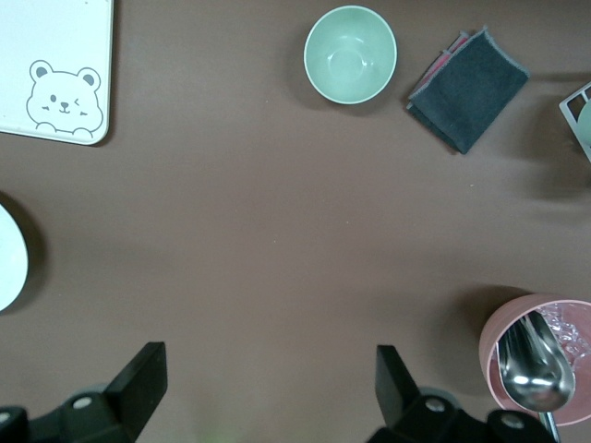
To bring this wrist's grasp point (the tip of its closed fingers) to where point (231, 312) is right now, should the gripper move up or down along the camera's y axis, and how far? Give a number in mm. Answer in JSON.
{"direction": "down", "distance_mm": 89}

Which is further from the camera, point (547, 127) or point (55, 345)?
point (55, 345)

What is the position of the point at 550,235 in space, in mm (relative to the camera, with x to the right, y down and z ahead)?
(395, 20, 553)

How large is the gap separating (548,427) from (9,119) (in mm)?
932

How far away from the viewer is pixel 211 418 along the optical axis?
63.1 centimetres

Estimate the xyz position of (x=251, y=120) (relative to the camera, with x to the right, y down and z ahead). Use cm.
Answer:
(-6.9, -15.2, 53.1)

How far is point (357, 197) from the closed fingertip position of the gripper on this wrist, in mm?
411

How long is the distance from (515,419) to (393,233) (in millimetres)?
474

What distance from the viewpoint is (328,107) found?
1.720 feet

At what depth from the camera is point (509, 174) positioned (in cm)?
53.6

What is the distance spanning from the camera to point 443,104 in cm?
50.2

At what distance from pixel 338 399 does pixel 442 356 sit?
19.2 cm

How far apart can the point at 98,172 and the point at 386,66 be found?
0.454m

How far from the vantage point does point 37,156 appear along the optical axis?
1.803 feet

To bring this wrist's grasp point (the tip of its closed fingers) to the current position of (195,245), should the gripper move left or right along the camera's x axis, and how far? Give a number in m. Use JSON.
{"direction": "left", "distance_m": 0.153}

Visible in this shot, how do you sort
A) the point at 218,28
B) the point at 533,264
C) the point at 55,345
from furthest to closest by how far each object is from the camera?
the point at 55,345
the point at 533,264
the point at 218,28

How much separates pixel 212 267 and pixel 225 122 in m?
0.228

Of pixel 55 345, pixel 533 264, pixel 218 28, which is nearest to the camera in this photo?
pixel 218 28

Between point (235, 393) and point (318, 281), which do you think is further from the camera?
point (235, 393)

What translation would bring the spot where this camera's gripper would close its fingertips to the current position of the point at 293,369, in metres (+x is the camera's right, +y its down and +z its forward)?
(0.003, 0.191, 0.445)

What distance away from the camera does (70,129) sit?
1.767ft

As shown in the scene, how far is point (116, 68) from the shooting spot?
0.521 m

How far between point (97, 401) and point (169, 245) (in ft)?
1.591

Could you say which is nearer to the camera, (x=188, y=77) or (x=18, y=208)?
(x=188, y=77)

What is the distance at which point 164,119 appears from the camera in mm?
534

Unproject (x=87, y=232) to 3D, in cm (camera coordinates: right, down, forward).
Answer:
(-33.9, 1.5, 57.1)

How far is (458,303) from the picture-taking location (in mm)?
578
